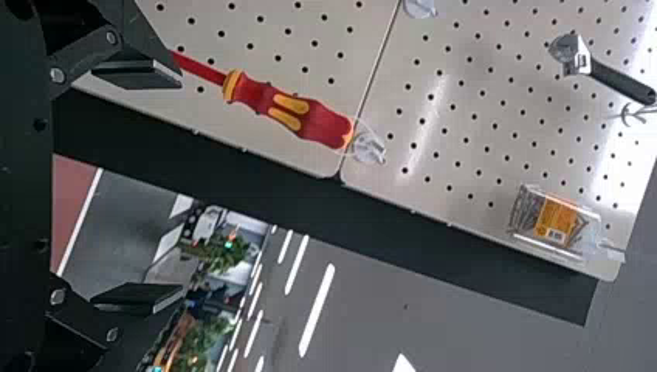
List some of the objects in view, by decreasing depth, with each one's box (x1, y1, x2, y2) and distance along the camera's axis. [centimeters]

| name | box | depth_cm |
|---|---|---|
| pegboard hook | [620, 102, 657, 127] | 42.5 |
| metal pegboard | [341, 0, 657, 281] | 38.3 |
| clear pack of nails | [508, 184, 624, 262] | 36.2 |
| metal pegboard | [76, 0, 397, 177] | 34.7 |
| red and yellow screwdriver | [172, 51, 353, 149] | 24.3 |

